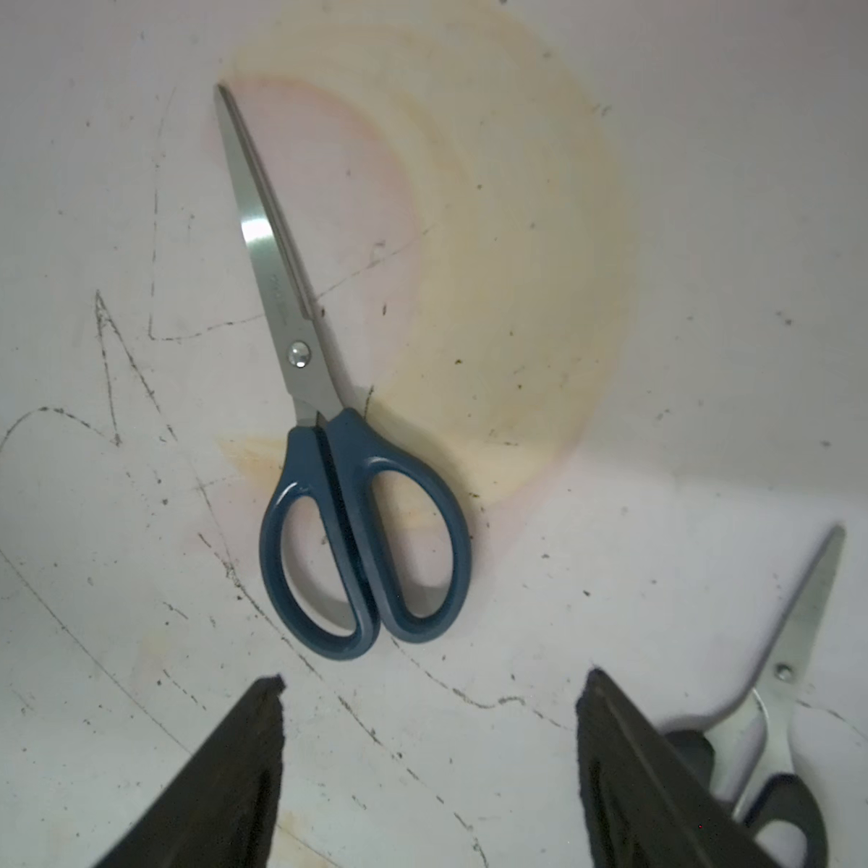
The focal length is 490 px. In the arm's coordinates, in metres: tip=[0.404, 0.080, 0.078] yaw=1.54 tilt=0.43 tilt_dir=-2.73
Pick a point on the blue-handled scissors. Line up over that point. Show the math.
Blue-handled scissors: pixel (324, 391)
Spot straight below the gripper: (460, 599)
Error right in the image: about -0.043 m
Error up in the image: about 0.057 m
Image right, in the arm's axes = (cos(yaw), sin(yaw)) = (cos(1.54), sin(1.54)) = (0.031, 1.000)
Image up, in the arm's axes = (-sin(yaw), cos(yaw)) = (-1.000, 0.031)
Move = error right * image right + error up * image up = -0.043 * (0.031, 1.000) + 0.057 * (-1.000, 0.031) = (-0.058, -0.041) m
Target = tip + move = (0.404, 0.080) + (-0.058, -0.041) = (0.346, 0.039) m
Distance to move = sqrt((-0.058)^2 + (-0.041)^2) = 0.071 m
Lined up before the move (within 0.02 m)? 0.071 >= 0.02, so no
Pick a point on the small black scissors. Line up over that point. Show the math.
Small black scissors: pixel (789, 675)
Spot straight below the gripper: (460, 599)
Error right in the image: about 0.091 m
Error up in the image: about -0.015 m
Image right, in the arm's axes = (cos(yaw), sin(yaw)) = (cos(1.54), sin(1.54)) = (0.031, 1.000)
Image up, in the arm's axes = (-sin(yaw), cos(yaw)) = (-1.000, 0.031)
Move = error right * image right + error up * image up = 0.091 * (0.031, 1.000) + (-0.015) * (-1.000, 0.031) = (0.018, 0.091) m
Target = tip + move = (0.404, 0.080) + (0.018, 0.091) = (0.422, 0.171) m
Distance to move = sqrt(0.018^2 + 0.091^2) = 0.093 m
Lined up before the move (within 0.02 m)? 0.093 >= 0.02, so no
